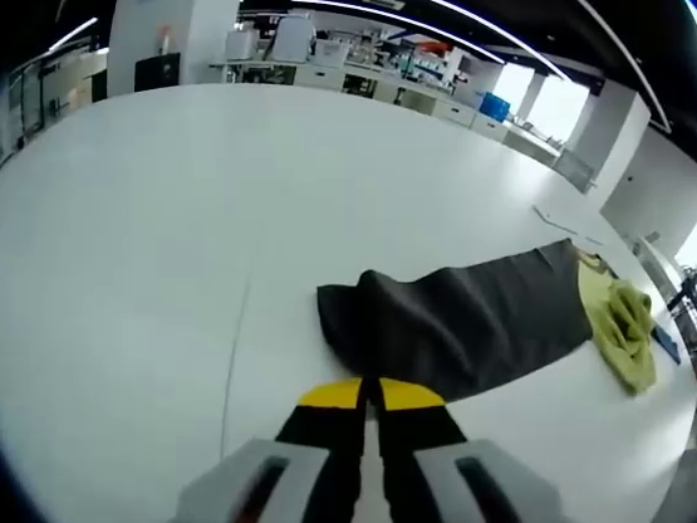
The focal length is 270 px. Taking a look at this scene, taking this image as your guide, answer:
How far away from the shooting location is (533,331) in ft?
0.62

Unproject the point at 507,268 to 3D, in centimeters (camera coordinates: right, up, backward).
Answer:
(17.1, -0.7, -24.8)

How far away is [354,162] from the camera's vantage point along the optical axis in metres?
0.35

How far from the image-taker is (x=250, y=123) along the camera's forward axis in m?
0.40

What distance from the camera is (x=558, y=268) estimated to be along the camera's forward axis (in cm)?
27.9

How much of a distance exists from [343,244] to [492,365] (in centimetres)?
15.4

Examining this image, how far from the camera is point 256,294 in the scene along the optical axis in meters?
0.17

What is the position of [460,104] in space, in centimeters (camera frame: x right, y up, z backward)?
(95.9, 139.7, -188.8)

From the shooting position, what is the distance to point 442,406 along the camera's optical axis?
3.22 inches

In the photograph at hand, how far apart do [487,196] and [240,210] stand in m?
0.37

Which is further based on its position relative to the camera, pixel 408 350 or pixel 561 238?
pixel 561 238

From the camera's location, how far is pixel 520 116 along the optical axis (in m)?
4.57

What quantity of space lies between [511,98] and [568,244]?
693.0cm

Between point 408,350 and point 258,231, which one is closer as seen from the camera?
point 408,350

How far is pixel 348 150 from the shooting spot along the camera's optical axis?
37.7 centimetres

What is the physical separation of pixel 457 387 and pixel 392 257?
0.393 ft

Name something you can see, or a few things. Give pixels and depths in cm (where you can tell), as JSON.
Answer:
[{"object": "white table", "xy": [143, 225], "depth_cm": 18.8}, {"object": "dark grey garment", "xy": [464, 316], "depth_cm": 18.6}, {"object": "crumpled yellow-green garment", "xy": [621, 328]}]
